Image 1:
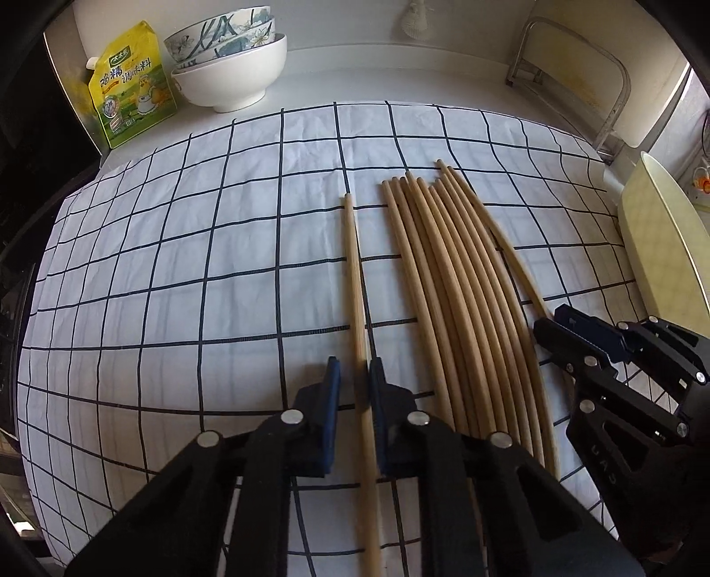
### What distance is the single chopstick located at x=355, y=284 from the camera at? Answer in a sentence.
The camera is separated from the single chopstick located at x=355, y=284 by 14.3 centimeters.

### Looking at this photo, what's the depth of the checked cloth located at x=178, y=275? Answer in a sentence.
The checked cloth located at x=178, y=275 appears at a camera distance of 14.7 centimeters.

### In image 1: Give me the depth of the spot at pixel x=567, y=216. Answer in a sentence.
From where the picture was taken, the spot at pixel x=567, y=216 is about 17.3 centimeters away.

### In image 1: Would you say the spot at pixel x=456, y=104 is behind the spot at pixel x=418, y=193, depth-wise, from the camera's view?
Yes.

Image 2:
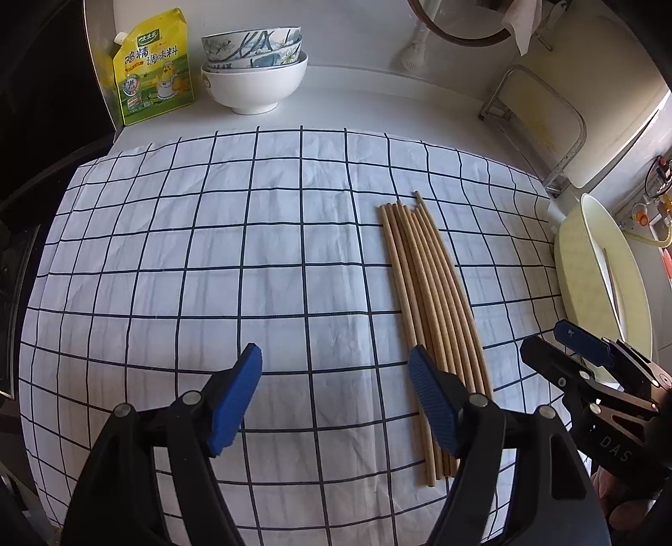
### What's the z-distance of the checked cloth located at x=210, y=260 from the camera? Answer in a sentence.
The checked cloth located at x=210, y=260 is at a depth of 18.1 centimeters.

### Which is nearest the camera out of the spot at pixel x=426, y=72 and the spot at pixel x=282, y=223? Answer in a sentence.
Of the spot at pixel x=426, y=72 and the spot at pixel x=282, y=223, the lower depth value goes to the spot at pixel x=282, y=223.

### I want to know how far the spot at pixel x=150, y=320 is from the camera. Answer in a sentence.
From where the picture was taken, the spot at pixel x=150, y=320 is about 15.4 centimeters away.

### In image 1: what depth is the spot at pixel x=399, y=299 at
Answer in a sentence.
The z-distance from the camera to the spot at pixel x=399, y=299 is 14.3 centimeters.

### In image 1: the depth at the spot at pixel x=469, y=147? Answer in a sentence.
The range from the camera to the spot at pixel x=469, y=147 is 19.9 centimeters.

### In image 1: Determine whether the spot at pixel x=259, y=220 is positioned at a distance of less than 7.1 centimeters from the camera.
No.

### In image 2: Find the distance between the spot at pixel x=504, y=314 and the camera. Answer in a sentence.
The distance between the lens and the spot at pixel x=504, y=314 is 20.3 centimeters.

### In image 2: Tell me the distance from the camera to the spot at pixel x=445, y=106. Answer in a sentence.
The depth at the spot at pixel x=445, y=106 is 37.6 centimeters.

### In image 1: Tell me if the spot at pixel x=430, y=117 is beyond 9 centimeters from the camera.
Yes.

